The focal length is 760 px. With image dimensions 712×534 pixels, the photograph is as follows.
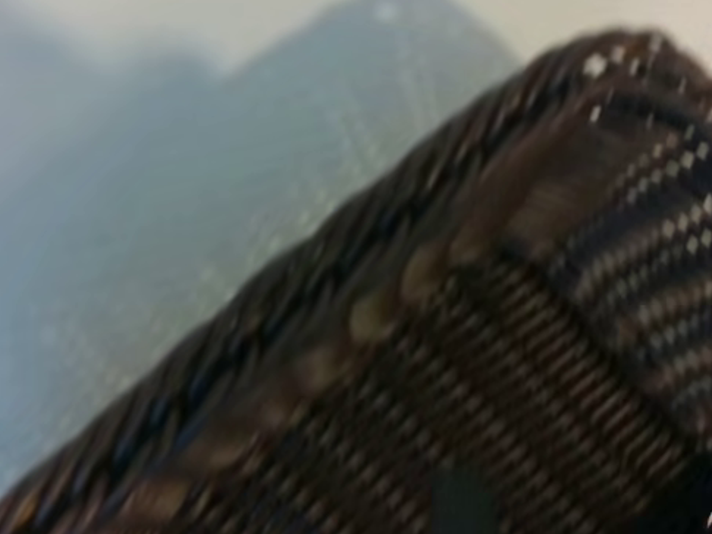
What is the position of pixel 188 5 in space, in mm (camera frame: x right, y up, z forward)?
(-57, 89, 259)

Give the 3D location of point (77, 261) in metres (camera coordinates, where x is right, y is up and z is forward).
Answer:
(-0.090, 0.002, 0.244)

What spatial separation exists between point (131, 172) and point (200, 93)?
0.118ft

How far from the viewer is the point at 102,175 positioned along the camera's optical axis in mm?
248

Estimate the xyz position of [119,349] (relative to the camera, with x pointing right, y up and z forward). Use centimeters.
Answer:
(-7.6, -2.7, 24.5)

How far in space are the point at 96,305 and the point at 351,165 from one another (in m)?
0.10

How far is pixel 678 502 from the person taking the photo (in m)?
0.27

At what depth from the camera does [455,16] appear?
277mm

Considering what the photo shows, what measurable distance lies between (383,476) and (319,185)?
101 millimetres

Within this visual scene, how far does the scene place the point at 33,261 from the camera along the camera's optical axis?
24.1cm

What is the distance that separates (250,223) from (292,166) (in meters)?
0.03

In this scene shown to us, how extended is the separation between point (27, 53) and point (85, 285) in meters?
0.08

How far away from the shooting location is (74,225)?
9.64 inches

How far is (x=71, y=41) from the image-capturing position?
0.25 metres

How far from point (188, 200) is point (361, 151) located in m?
0.06

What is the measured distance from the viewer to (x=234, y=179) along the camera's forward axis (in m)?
0.26

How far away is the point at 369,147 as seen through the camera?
0.883 ft

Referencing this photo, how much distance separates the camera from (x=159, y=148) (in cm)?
25.3
